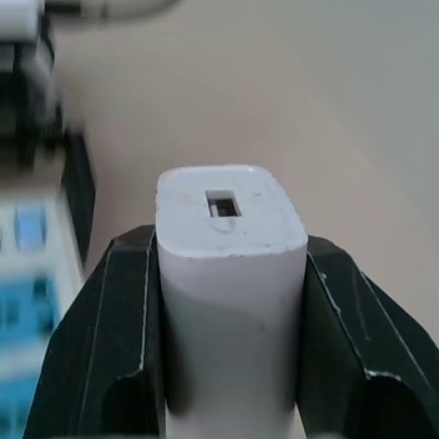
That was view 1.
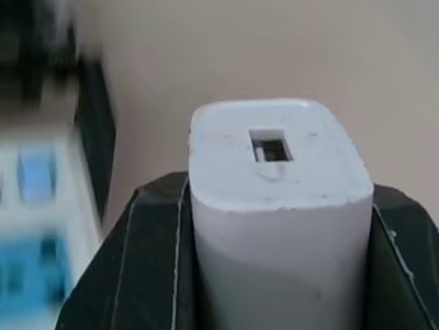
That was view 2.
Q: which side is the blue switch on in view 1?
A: Left
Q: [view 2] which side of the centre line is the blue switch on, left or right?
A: Left
